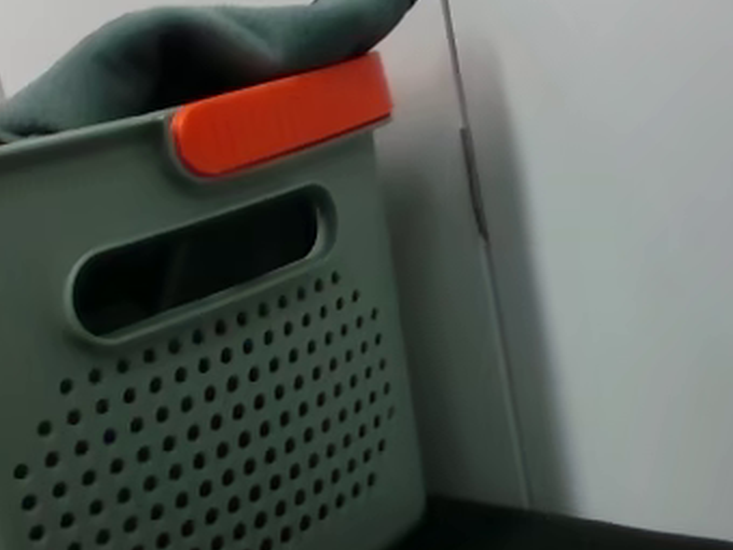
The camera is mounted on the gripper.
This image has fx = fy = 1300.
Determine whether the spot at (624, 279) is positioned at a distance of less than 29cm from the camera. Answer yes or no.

No

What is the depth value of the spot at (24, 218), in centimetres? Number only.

42.8

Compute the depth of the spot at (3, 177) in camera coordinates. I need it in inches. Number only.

16.5

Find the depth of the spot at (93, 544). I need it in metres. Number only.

0.465

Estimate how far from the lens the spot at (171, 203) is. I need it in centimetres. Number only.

47.1

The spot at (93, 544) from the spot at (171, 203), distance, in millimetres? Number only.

126

